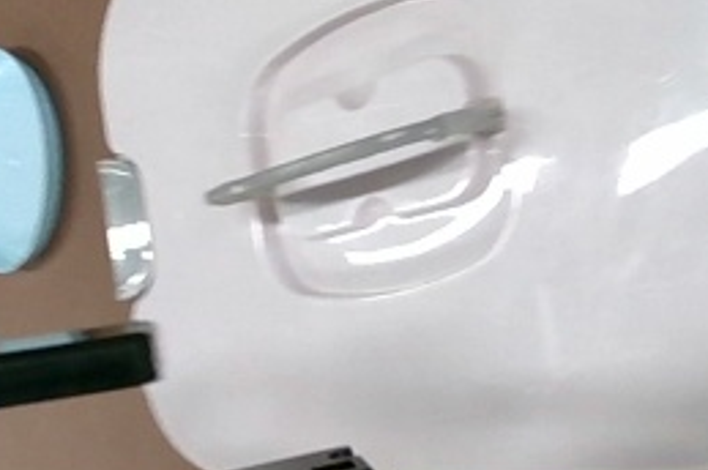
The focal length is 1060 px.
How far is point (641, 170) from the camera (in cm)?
29.0
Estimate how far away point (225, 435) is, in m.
0.432
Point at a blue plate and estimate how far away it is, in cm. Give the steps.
Pixel: (1, 118)
Edge pixels: (4, 50), (4, 271)
Span in pixels = 271 - 50 = 221 px
True span ~ 18.3 cm
Distance = focal length * true span / span in pixels = 1060 * 18.3 / 221 = 87.8 cm
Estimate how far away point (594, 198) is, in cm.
30.1
